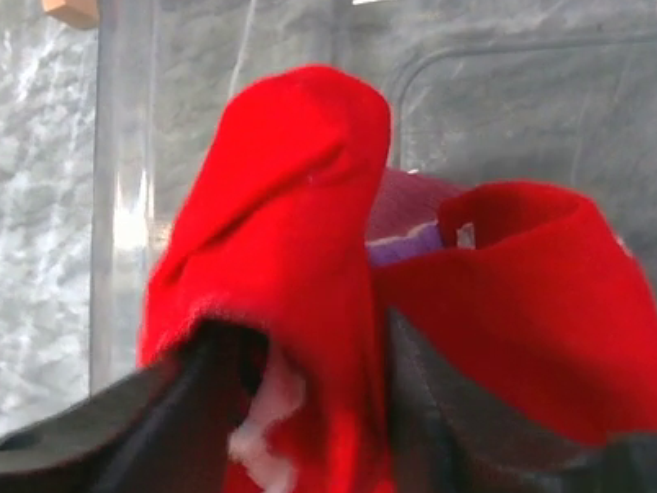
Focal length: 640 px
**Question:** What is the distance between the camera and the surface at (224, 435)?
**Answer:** Approx. 127 mm.

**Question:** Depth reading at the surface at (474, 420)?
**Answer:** Approx. 84 mm.

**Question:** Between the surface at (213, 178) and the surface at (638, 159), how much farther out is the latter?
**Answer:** Approx. 83 mm.

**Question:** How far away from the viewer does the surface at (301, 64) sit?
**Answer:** Approx. 262 mm.

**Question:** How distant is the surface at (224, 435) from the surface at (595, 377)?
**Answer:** Approx. 82 mm.

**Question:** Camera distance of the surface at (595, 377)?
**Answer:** Approx. 142 mm.

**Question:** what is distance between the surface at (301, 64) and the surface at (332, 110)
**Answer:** Approx. 140 mm.

